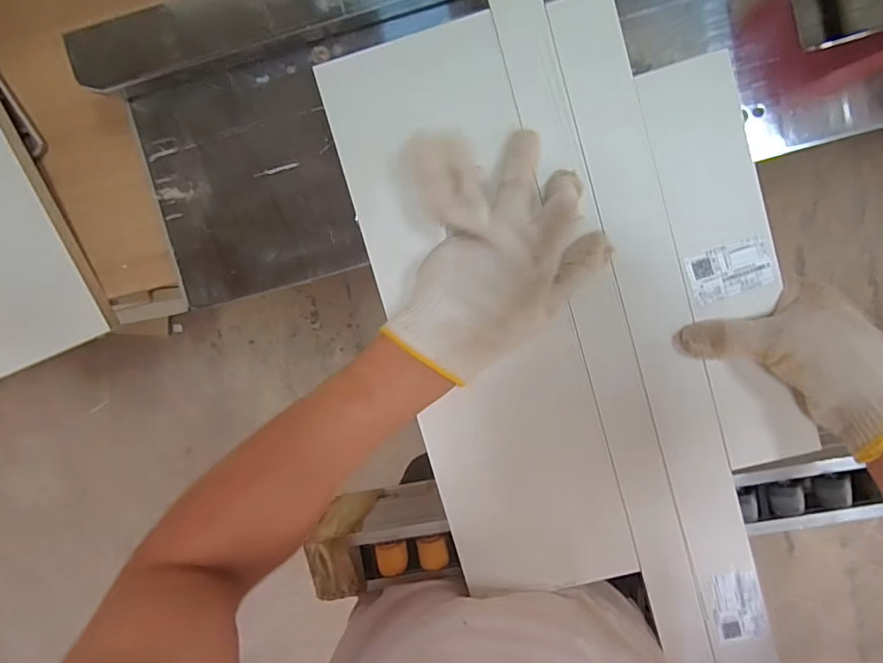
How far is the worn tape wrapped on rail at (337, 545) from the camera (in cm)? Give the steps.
Endpoints: (348, 492), (327, 601)
Physical size ≈ 10.8 cm
Size in pixels = sqrt((348 - 327)^2 + (601 - 492)^2) = 111 px
Focal length ≈ 500 px
Distance from the camera = focal length * physical size / size in pixels = 500 * 10.8 / 111 = 48.6 cm
